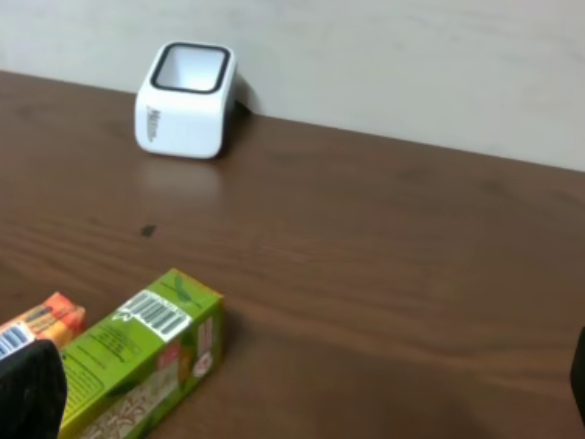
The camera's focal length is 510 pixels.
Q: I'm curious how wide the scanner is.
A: Close to 8.9cm.
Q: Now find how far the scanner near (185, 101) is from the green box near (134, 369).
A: approx 30.8cm
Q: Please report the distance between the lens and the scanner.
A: The camera is 47.5cm from the scanner.
